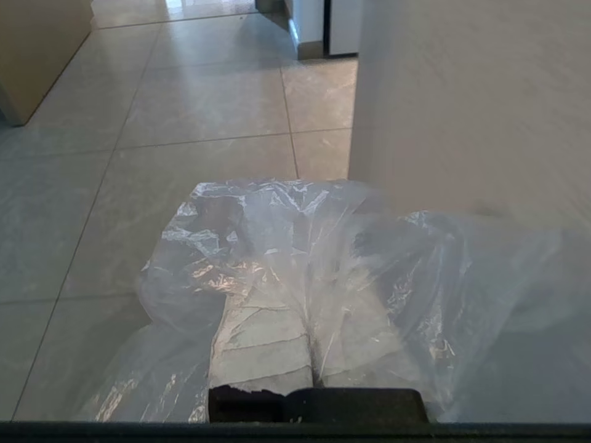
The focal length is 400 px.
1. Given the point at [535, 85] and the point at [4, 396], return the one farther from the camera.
point at [4, 396]
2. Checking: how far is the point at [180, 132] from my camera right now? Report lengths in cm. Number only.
139
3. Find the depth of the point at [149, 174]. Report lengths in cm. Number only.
122
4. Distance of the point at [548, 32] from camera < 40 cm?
yes
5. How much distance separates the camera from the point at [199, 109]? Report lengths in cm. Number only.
150
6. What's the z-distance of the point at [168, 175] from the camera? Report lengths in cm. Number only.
122
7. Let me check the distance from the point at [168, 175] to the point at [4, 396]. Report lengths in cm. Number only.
71
